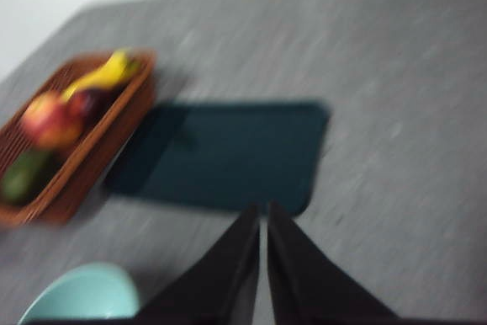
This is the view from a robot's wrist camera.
best vertical move in the frame to get away from the bowl near x=98, y=289: up
Answer: to be horizontally centred in the photo, the bowl near x=98, y=289 moves right.
For it to be horizontally centred in the picture, the wicker basket near x=57, y=202 would have to travel to the right.
Vertical direction of the wicker basket near x=57, y=202 from the bowl near x=98, y=289 in the frame: up
